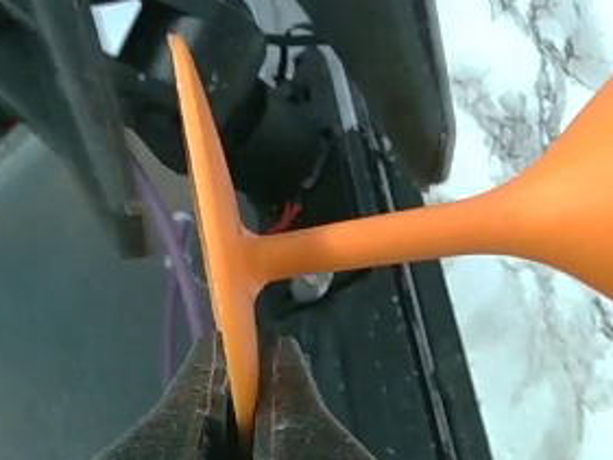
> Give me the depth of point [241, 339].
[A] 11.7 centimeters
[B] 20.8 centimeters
[A]
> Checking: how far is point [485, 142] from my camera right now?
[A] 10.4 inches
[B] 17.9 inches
[B]
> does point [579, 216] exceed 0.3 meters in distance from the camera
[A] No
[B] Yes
[A]
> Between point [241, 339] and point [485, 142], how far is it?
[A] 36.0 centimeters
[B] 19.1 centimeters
[A]
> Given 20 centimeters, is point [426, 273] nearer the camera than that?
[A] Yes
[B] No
[B]
